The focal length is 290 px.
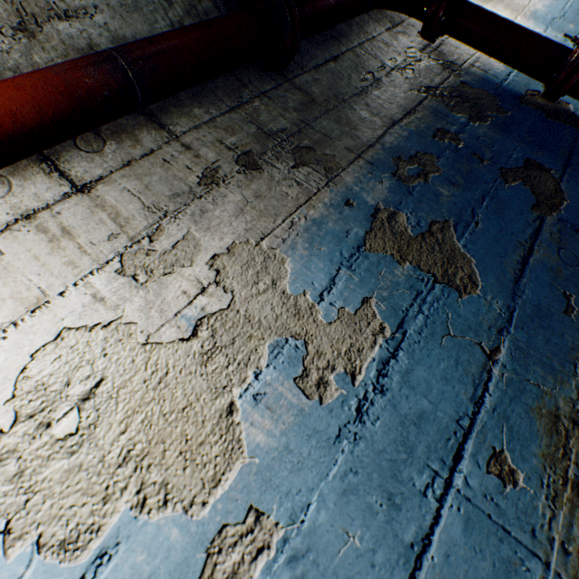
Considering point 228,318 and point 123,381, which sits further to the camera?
point 228,318

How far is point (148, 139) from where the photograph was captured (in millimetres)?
1319

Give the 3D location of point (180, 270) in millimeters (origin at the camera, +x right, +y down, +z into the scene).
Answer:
(-400, -68, 1063)

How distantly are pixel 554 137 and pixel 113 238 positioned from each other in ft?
9.13

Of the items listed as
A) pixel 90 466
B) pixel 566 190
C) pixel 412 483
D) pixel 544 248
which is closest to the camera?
pixel 90 466

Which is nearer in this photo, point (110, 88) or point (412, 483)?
point (412, 483)

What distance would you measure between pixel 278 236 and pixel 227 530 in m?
0.97

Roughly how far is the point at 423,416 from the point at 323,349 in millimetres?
390

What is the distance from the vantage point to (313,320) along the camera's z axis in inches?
41.5

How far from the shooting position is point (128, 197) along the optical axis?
1.17 metres

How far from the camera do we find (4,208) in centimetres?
104

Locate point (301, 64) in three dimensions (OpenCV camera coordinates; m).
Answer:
(0.08, -1.45, 1.87)

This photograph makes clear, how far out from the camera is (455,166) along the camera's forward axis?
165cm

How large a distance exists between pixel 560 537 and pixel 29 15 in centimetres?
261

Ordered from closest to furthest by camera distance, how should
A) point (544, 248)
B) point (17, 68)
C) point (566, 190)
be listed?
point (17, 68) → point (544, 248) → point (566, 190)

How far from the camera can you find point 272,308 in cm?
105

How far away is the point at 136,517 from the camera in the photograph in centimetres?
72

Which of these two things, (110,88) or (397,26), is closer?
(110,88)

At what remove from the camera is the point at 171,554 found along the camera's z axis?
700 mm

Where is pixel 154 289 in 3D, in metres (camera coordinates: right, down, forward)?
(-0.47, 0.00, 1.01)

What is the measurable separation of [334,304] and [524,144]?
1.87 metres

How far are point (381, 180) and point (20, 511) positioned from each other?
1754 mm

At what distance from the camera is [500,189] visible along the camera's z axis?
1.62 meters
